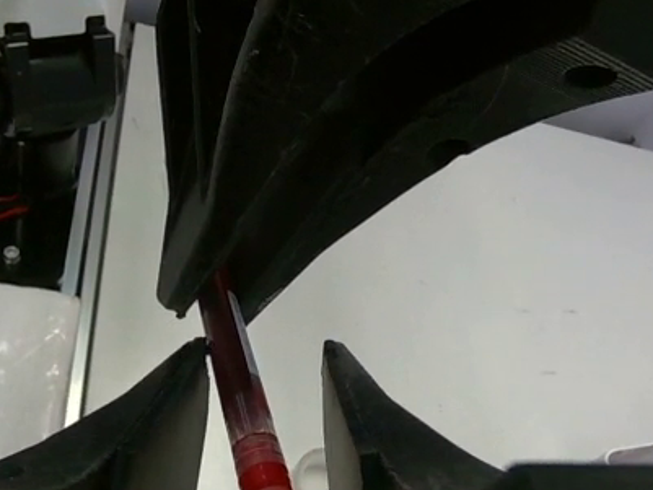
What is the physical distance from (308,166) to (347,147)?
1.1 cm

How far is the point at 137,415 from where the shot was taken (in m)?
0.095

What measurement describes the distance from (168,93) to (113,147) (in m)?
0.409

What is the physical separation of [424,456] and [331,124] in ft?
0.242

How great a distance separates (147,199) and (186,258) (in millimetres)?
388

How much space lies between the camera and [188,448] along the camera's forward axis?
0.428ft

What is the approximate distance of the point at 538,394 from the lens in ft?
1.766

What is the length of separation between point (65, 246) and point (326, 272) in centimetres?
20.8

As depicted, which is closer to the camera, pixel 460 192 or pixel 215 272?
pixel 215 272

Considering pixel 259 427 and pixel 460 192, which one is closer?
pixel 259 427

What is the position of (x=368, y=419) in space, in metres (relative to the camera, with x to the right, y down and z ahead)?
(0.006, 0.026, 0.096)

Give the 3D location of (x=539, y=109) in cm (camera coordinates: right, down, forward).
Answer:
(3.8, -2.4, 11.6)

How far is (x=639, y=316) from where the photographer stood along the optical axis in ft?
2.149

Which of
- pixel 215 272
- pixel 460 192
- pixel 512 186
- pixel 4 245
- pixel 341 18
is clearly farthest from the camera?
pixel 512 186

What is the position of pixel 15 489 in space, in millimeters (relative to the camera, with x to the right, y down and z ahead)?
(-32, 25, 62)

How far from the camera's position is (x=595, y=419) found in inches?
21.44

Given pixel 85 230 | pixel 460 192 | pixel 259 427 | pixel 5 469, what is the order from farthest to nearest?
pixel 460 192 → pixel 85 230 → pixel 259 427 → pixel 5 469

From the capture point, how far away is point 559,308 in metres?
0.617

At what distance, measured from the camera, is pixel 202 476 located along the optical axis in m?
0.390

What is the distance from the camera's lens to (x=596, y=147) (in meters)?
0.845

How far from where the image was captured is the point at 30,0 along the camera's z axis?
34.8 centimetres

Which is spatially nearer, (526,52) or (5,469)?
(5,469)

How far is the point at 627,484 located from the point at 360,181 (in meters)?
0.104
